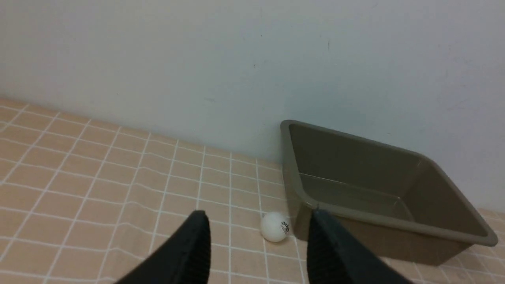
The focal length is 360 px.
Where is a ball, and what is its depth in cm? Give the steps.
Position in the image: (274, 229)
Edge pixels: (260, 227), (289, 227)
Size in the image = 289 - 260 = 29 px
Actual size ~ 3.9 cm
Depth = focal length * actual size / size in the image = 360 * 3.9 / 29 = 48.4 cm
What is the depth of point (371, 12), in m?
0.528
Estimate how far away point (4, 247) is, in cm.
36.2
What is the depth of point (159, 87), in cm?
57.8
